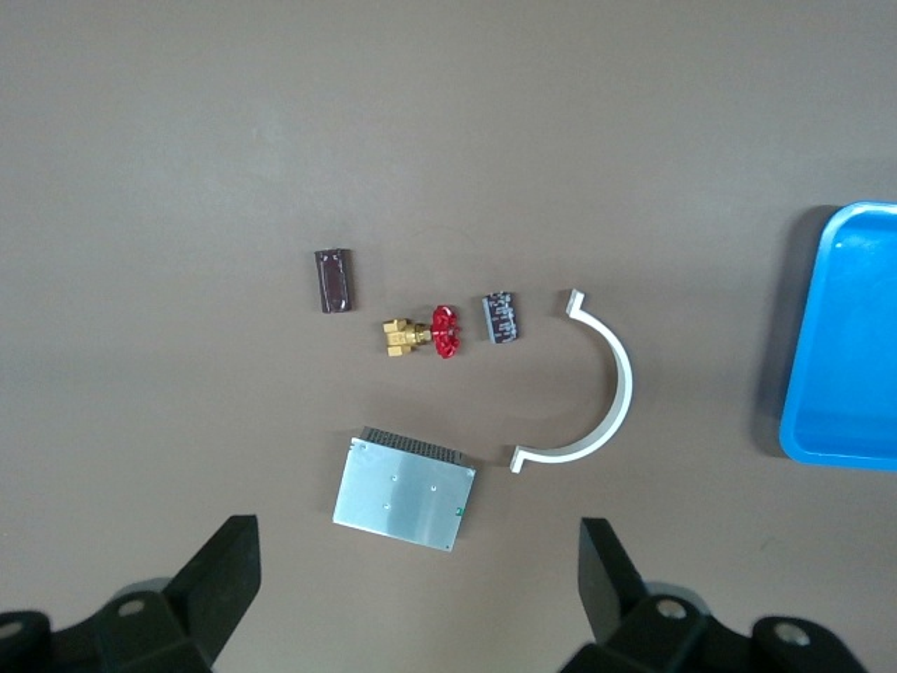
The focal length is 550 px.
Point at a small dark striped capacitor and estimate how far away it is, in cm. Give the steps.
Position in the image: (501, 316)
Opposite edges: (497, 294), (505, 342)
Size in pixels = √((505 - 497)² + (342 - 294)²) = 49 px
Actual size ≈ 4.8 cm
Distance = focal length × actual size / size in pixels = 550 × 4.8 / 49 = 53.9 cm
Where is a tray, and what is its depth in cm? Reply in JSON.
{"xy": [841, 338], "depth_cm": 55.5}
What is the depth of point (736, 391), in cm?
57.0
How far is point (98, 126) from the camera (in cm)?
52.6
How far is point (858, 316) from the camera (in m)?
0.550
